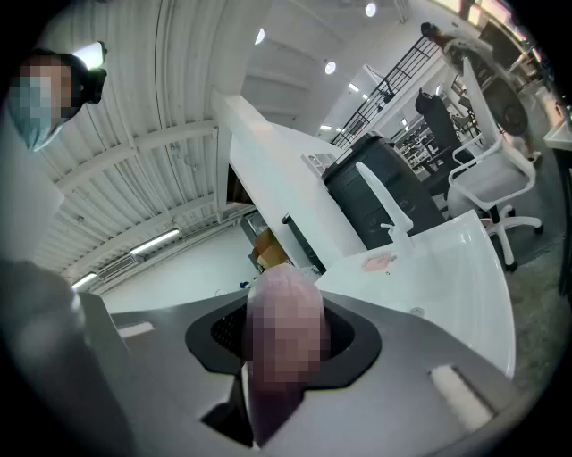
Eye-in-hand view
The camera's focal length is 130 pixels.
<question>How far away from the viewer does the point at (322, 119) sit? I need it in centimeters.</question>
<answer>471.0 centimeters</answer>
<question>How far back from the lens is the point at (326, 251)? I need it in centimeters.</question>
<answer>84.0 centimeters</answer>
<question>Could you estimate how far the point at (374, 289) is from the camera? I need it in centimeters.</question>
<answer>38.5 centimeters</answer>
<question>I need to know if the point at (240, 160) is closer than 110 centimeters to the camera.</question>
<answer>No</answer>
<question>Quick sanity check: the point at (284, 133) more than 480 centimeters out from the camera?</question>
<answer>No</answer>
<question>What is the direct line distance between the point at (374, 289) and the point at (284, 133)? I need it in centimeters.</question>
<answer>328.8 centimeters</answer>
